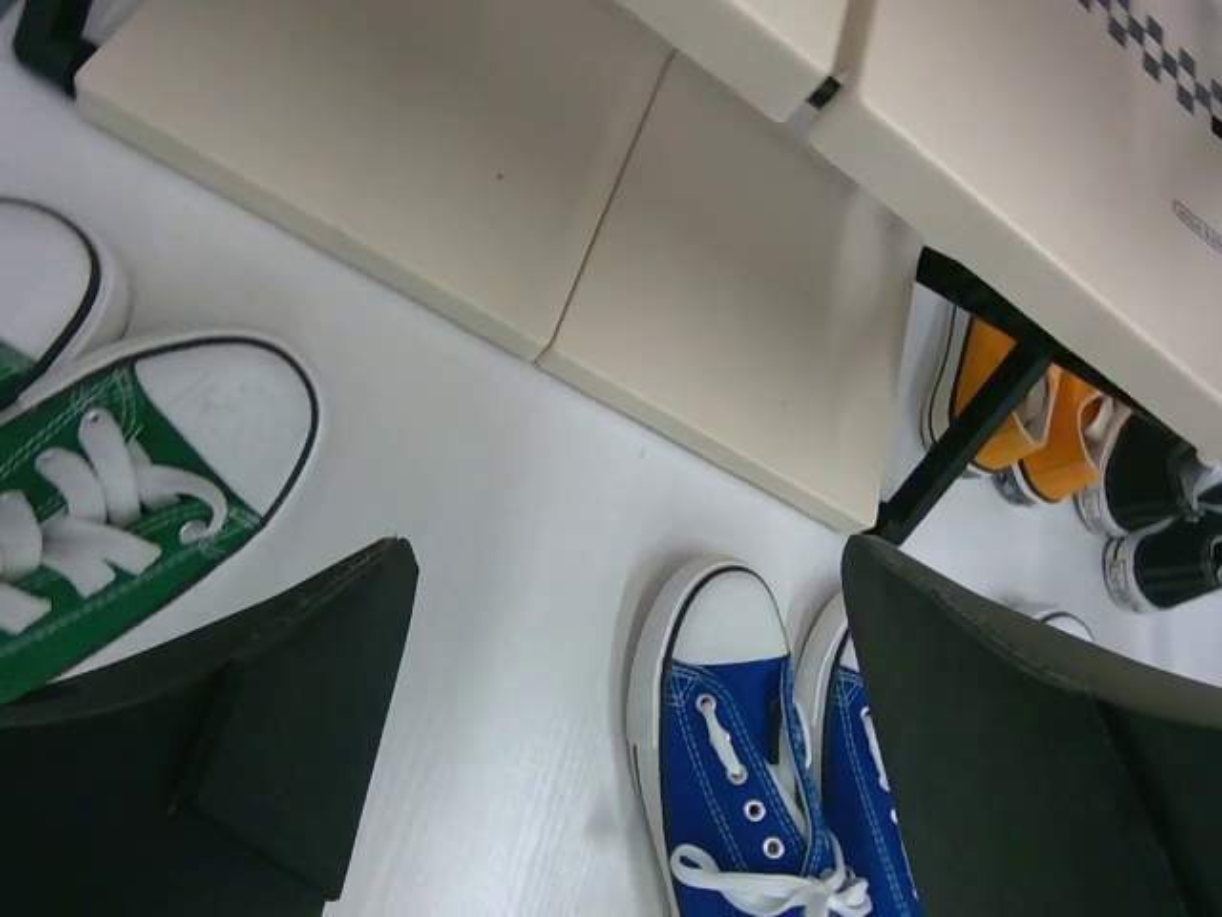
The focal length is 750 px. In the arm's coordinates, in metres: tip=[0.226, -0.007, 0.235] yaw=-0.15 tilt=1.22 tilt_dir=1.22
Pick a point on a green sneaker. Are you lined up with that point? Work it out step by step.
Green sneaker: pixel (155, 453)
Going straight down, the gripper lands at: (405, 626)
Error right in the image ≈ -0.099 m
Error up in the image ≈ 0.054 m
Image right, in the arm's axes = (cos(yaw), sin(yaw)) = (cos(-0.15), sin(-0.15)) = (0.989, -0.149)
Image up, in the arm's axes = (-sin(yaw), cos(yaw)) = (0.149, 0.989)
Move = error right · image right + error up · image up = -0.099 · (0.989, -0.149) + 0.054 · (0.149, 0.989) = (-0.090, 0.068) m
Goal = tip + move = (0.226, -0.007) + (-0.090, 0.068) = (0.136, 0.061) m
Length of the move = √((-0.090)² + 0.068²) = 0.113 m
Lined up (within 0.02 m)? 0.113 ≥ 0.02, so no
